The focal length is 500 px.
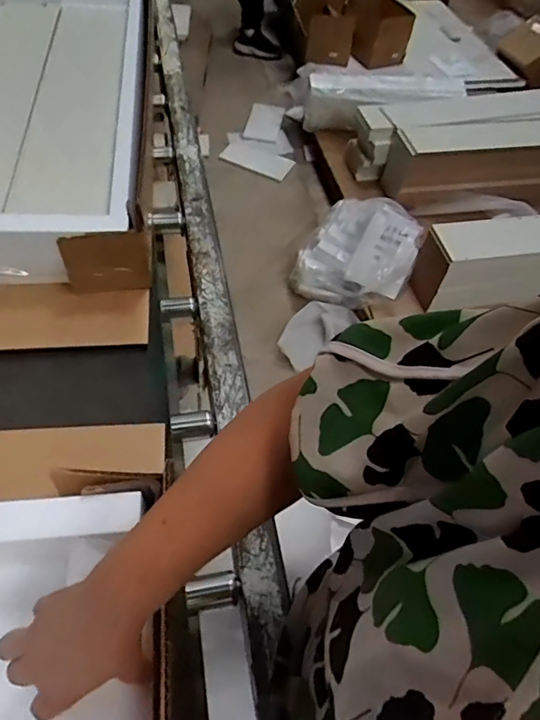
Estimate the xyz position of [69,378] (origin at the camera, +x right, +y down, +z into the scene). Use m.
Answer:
(-0.256, 0.023, 0.632)

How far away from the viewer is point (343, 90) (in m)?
2.15

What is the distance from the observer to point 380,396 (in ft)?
0.99

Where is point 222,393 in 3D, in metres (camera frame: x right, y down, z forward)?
(-0.063, 0.044, 0.662)

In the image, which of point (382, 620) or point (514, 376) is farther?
point (382, 620)

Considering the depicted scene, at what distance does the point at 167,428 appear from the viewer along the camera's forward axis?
61.1 centimetres

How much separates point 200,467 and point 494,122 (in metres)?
2.12

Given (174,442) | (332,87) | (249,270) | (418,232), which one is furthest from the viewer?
(332,87)

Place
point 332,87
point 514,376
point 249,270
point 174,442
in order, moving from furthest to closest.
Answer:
1. point 332,87
2. point 249,270
3. point 174,442
4. point 514,376

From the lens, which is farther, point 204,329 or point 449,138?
point 449,138

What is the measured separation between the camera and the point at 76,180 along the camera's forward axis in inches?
29.96

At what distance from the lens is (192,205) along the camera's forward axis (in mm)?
871

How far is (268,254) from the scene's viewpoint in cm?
193.9

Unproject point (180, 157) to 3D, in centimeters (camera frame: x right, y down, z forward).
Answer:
(-17.6, -39.7, 96.3)

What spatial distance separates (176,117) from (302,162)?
4.643 ft

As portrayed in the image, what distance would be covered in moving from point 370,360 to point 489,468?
104mm

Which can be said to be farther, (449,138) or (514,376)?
(449,138)

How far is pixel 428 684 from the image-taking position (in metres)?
0.22

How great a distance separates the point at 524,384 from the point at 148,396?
49.9 centimetres

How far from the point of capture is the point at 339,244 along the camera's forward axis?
5.740ft

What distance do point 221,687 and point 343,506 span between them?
79.0cm

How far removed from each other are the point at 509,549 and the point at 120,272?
24.49 inches

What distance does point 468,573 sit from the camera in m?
0.22
